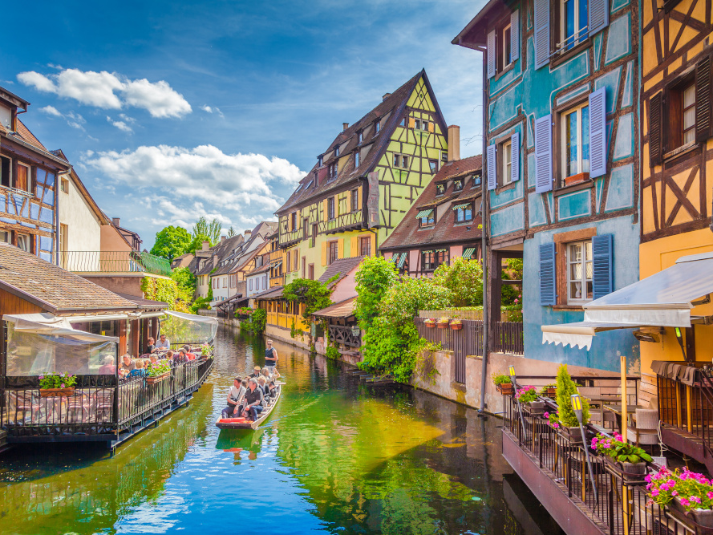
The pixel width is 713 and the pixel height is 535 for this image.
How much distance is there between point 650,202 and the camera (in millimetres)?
8649

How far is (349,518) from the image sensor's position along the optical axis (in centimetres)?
807

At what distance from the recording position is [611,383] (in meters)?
10.8

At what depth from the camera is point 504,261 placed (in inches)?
789

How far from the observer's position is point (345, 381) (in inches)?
842

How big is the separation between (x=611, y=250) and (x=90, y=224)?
24.2m

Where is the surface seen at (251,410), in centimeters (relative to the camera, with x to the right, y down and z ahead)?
(-283, 384, 1354)

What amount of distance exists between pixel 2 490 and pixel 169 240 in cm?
7011

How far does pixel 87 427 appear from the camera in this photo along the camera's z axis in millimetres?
10489

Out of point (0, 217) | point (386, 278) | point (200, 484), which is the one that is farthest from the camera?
point (386, 278)

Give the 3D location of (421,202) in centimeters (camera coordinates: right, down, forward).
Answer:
(384, -385, 3011)

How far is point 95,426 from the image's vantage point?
1049 cm

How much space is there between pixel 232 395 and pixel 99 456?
4.01 meters

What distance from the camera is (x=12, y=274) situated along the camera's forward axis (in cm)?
1331

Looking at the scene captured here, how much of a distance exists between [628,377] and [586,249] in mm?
2728

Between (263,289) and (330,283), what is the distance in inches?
825

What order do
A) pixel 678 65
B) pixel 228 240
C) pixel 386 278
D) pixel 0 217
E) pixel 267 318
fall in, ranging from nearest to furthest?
pixel 678 65, pixel 0 217, pixel 386 278, pixel 267 318, pixel 228 240

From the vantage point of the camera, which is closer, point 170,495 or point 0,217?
point 170,495

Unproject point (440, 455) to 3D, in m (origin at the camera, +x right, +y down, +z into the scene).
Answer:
(1.85, 4.14, 11.17)

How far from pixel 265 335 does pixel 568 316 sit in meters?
35.2

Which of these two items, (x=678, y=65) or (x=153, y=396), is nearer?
(x=678, y=65)

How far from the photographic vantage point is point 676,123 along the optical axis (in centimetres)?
808

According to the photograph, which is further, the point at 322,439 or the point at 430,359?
the point at 430,359
